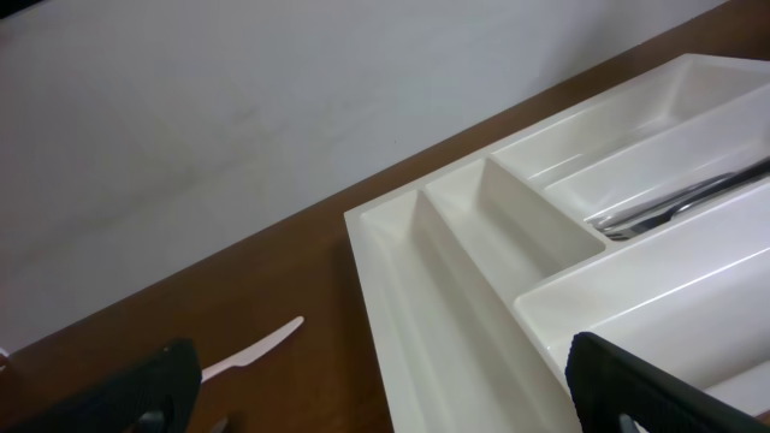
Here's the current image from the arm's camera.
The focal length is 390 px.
Input: State the lateral offset of the white plastic knife at pixel x=252, y=353 with respect to the gripper tips.
Output: 13.4 centimetres left
Input: In the approach direction, what's the distance between the fingertips and the white plastic knife at pixel x=252, y=353?
Output: 21.8 centimetres
